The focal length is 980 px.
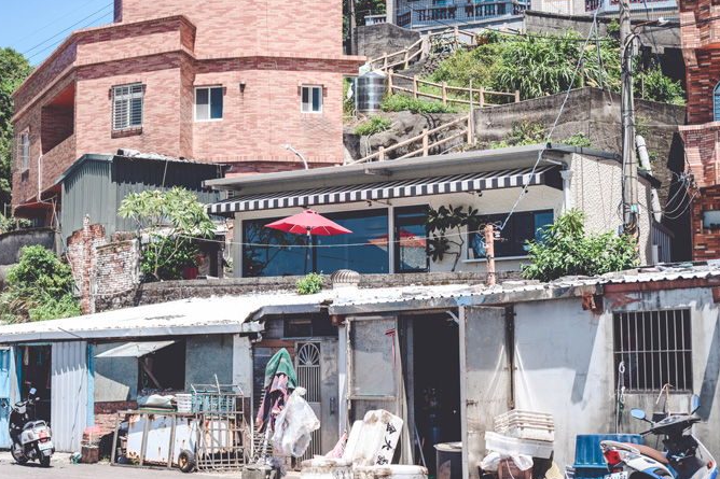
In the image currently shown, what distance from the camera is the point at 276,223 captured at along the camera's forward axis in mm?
23669

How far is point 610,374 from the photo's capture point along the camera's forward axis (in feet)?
45.3

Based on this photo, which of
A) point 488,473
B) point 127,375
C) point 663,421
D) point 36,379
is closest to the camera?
point 663,421

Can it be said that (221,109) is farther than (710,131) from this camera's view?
Yes

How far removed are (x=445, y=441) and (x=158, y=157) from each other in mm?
15327

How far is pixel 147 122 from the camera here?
33503mm

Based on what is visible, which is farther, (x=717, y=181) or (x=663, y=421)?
(x=717, y=181)

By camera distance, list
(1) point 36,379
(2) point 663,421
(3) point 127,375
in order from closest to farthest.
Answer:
(2) point 663,421
(3) point 127,375
(1) point 36,379

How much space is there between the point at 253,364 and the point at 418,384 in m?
3.48

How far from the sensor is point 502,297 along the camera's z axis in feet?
48.3

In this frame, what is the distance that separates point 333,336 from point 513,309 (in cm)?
420

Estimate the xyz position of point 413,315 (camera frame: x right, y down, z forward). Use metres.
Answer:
(0.88, 1.27, 16.25)

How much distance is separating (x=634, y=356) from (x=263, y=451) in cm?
633

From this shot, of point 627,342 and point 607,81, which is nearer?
point 627,342

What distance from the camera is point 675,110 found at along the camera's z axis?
32528 millimetres

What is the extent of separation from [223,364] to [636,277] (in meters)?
8.82

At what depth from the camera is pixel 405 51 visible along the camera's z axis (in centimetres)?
4979

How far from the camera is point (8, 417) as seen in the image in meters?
21.6

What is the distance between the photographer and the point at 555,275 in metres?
18.3

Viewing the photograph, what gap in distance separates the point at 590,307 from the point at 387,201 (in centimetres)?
1124

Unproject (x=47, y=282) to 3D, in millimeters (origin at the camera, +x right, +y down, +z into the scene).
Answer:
(-9371, 1295, 28916)

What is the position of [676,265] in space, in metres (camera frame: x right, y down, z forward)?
(5.04, 0.41, 15.81)

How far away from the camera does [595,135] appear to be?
1251 inches
